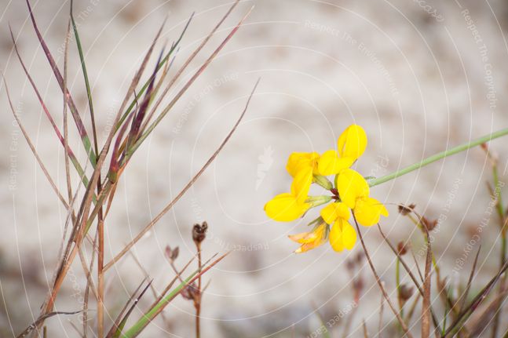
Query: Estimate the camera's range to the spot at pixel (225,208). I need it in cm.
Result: Maybe 19 centimetres.
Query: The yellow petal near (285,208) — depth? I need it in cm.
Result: The yellow petal near (285,208) sits about 16 centimetres away.
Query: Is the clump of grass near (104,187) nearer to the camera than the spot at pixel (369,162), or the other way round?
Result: It's the clump of grass near (104,187).
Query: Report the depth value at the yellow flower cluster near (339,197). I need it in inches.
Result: The depth is 6 inches.
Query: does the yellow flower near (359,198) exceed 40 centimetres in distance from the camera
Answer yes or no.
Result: no
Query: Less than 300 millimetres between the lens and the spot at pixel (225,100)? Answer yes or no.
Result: yes
